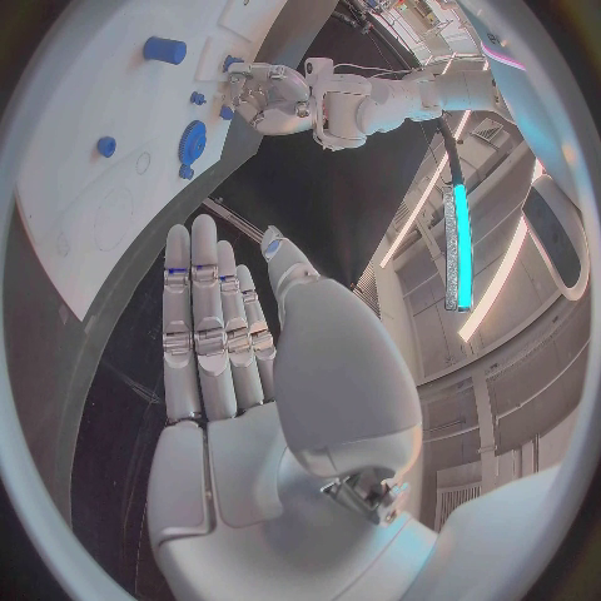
Looking at the blue disc at (x=190, y=140) and the point at (x=242, y=144), what sits nearer the lens is the blue disc at (x=190, y=140).
The blue disc at (x=190, y=140) and the point at (x=442, y=242) are 342 centimeters apart.
Relative to the camera, the point at (x=328, y=188) sits at a depth of 108 centimeters.
The estimated distance from the point at (x=155, y=293) to the point at (x=348, y=173) is 131 centimeters.
Looking through the camera, the point at (x=348, y=173) is about 103 centimeters away.
From the camera's viewpoint, the farther of the point at (x=442, y=242) and the point at (x=378, y=229) is the point at (x=442, y=242).
The segment joining the point at (x=328, y=188) and the point at (x=152, y=204) has a length of 113 centimeters.
